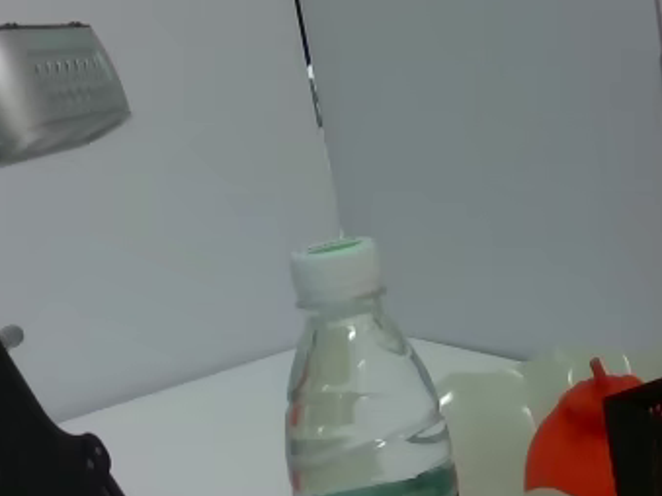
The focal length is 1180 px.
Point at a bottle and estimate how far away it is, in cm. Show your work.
Position in the image: (372, 473)
Opposite edges: (292, 476), (450, 450)
Size in pixels = √((450 - 292)² + (476 - 450)²) = 160 px
Physical size ≈ 5.7 cm
Distance = focal length × physical size / size in pixels = 1180 × 5.7 / 160 = 42.0 cm
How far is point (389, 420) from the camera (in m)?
0.41
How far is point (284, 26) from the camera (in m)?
1.01
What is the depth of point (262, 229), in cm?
101.4
